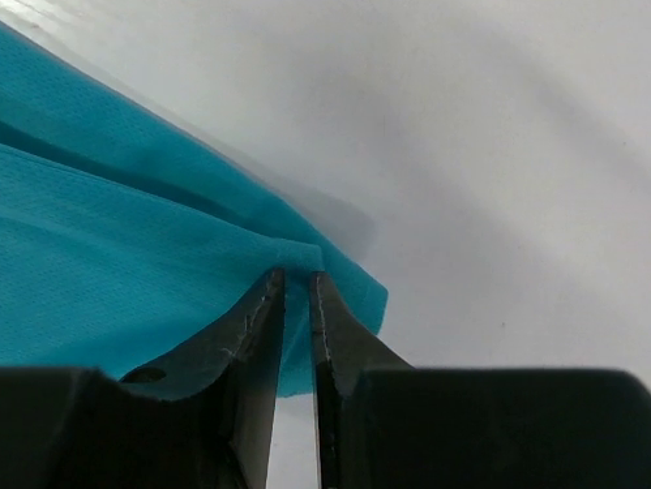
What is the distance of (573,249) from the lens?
0.217 m

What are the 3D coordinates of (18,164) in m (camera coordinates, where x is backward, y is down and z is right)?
(-0.129, -0.021, -0.079)

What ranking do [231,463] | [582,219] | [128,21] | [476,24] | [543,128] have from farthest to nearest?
[582,219] → [543,128] → [476,24] → [128,21] → [231,463]

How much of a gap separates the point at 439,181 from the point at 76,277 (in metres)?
0.124

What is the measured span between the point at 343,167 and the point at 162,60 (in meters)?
0.066

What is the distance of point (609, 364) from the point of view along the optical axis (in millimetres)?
255

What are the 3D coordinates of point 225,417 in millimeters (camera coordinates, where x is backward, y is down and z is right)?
(-68, 23, -13)

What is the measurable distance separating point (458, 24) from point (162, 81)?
0.313 feet

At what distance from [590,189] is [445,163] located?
6.9 cm

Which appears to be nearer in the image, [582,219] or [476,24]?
[476,24]

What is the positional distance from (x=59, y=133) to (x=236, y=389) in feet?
0.319

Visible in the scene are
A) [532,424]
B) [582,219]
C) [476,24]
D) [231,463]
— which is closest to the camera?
[532,424]

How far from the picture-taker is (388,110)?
168 millimetres

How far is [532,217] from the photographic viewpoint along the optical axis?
0.670 ft

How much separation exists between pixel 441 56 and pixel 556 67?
0.046 meters

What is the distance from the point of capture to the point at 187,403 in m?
0.050

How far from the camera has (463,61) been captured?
169 mm

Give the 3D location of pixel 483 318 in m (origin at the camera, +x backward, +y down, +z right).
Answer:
(-0.219, 0.031, 0.066)

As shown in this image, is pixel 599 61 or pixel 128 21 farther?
pixel 599 61

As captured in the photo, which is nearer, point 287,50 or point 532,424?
point 532,424

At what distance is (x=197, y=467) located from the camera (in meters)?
0.058

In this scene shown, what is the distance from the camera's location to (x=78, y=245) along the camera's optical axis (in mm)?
146

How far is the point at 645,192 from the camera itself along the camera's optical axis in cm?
21.6
